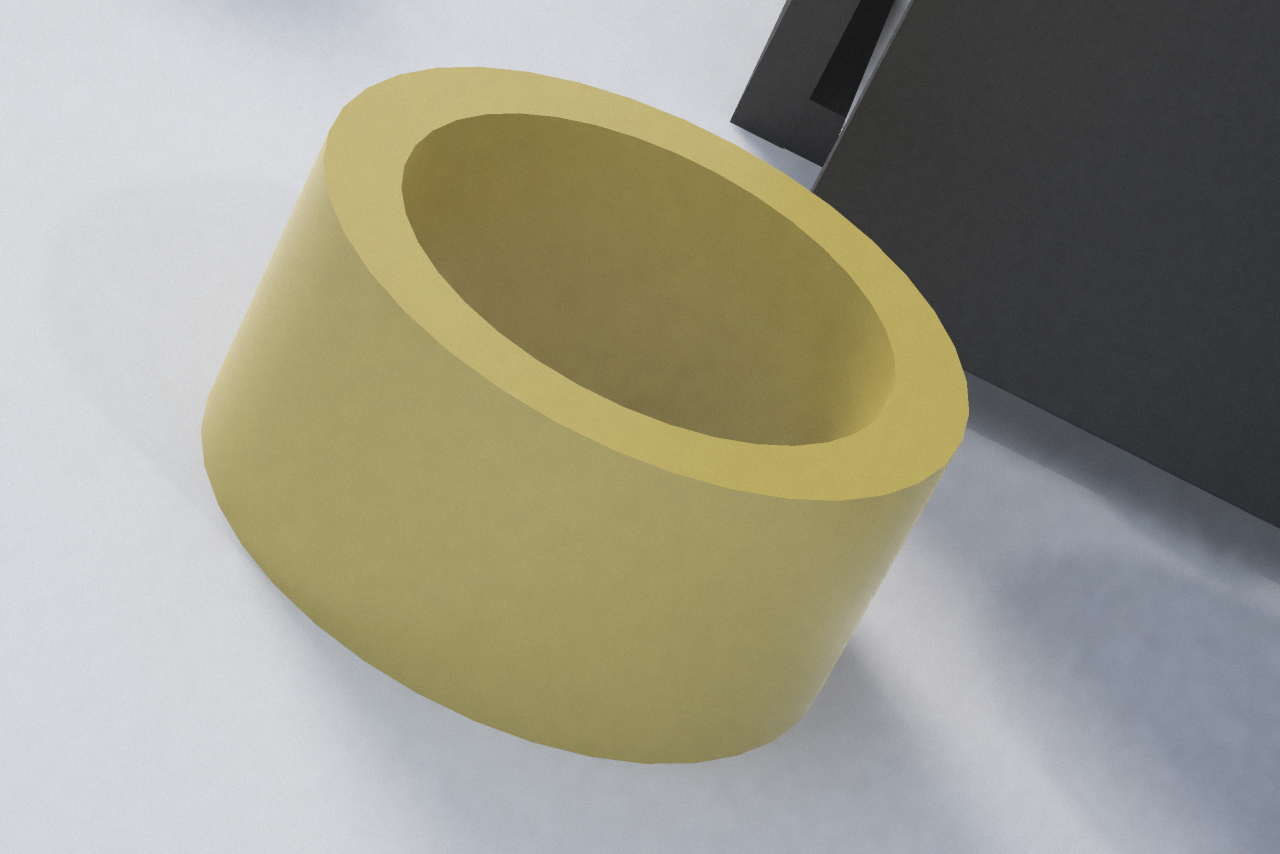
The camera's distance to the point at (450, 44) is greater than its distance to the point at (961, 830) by 0.129 metres.
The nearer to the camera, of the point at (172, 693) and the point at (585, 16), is the point at (172, 693).
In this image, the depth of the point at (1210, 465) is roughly 0.713 metres.
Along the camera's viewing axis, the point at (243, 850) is 0.557 metres out.
